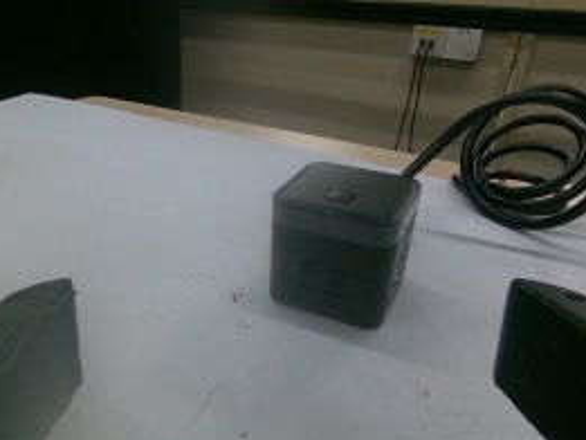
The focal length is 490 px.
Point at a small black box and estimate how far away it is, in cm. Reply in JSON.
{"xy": [342, 207], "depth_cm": 21.2}
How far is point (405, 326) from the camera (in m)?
0.23
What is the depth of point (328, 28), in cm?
142.2
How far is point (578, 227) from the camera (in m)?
0.32
